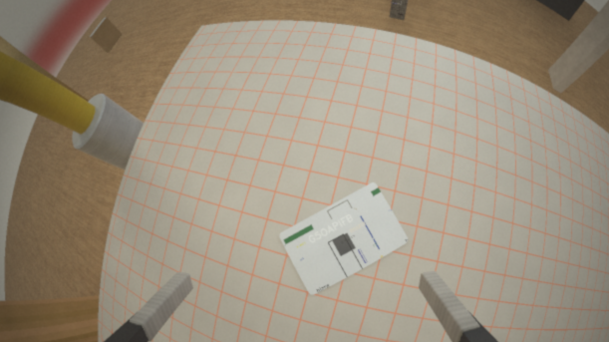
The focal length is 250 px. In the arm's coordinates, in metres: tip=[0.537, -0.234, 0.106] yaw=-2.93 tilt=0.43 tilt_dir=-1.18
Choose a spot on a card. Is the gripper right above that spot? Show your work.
Card: at (343, 238)
Spot straight below the gripper: (320, 270)
Gap right in the picture ≈ 0.018 m
Gap up in the picture ≈ 0.024 m
Picture right, in the arm's axes = (cos(yaw), sin(yaw)) = (cos(-2.93), sin(-2.93)) = (-0.978, -0.210)
Picture up, in the arm's axes = (-sin(yaw), cos(yaw)) = (0.210, -0.978)
Move = gap right × picture right + gap up × picture up = 0.018 × (-0.978, -0.210) + 0.024 × (0.210, -0.978) = (-0.013, -0.027) m
New position = tip + move = (0.537, -0.234) + (-0.013, -0.027) = (0.524, -0.261) m
Length of the move = √((-0.013)² + (-0.027)²) = 0.030 m
Lined up (within 0.02 m)? 0.030 ≥ 0.02, so no
